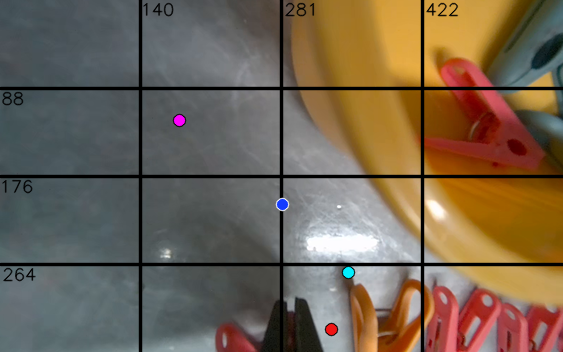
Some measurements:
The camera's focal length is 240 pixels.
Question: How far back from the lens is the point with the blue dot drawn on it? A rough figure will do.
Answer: About 4 inches.

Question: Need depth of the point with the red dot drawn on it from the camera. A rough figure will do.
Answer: About 4 inches.

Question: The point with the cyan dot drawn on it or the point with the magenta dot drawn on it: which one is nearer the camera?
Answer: The point with the magenta dot drawn on it.

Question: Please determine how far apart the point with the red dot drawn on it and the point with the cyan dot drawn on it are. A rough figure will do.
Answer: About 1 inch.

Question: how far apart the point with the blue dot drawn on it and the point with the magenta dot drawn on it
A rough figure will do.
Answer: About 2 inches.

